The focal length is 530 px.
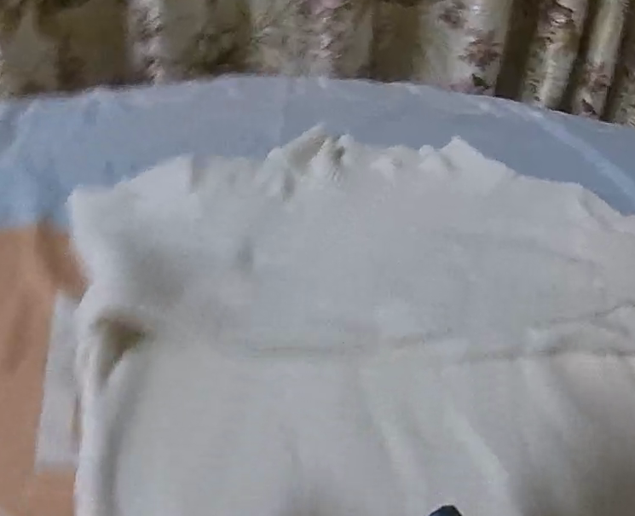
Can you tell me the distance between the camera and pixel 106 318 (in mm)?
229

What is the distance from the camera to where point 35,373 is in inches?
8.81

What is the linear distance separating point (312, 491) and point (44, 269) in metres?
0.202

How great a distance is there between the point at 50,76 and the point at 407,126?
1.590ft

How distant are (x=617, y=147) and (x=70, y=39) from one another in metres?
0.717

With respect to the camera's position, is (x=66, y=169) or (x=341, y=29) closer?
(x=66, y=169)

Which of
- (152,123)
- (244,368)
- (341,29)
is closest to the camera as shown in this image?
(244,368)

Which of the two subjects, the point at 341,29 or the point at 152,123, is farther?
the point at 341,29

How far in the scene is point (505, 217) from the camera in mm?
370

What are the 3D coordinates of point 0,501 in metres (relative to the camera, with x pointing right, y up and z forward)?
(-0.130, -0.099, 0.170)

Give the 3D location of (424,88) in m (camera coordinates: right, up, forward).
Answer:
(0.124, 0.190, 0.558)

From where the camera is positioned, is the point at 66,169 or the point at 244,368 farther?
the point at 66,169

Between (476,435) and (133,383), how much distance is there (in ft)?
0.528

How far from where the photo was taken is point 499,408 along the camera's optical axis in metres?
0.239

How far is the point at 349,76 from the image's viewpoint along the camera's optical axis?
68.3cm

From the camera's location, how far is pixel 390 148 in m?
0.427

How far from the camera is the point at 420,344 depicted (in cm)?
26.4

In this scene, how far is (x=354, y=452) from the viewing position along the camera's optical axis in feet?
0.692

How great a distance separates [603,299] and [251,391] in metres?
0.232

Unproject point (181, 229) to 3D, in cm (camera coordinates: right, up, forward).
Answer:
(-8.0, 1.9, 30.8)

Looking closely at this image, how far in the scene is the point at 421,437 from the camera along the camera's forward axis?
22.1cm

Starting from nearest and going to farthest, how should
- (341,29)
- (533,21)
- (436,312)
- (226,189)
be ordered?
(436,312) → (226,189) → (341,29) → (533,21)

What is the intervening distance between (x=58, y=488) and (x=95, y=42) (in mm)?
682
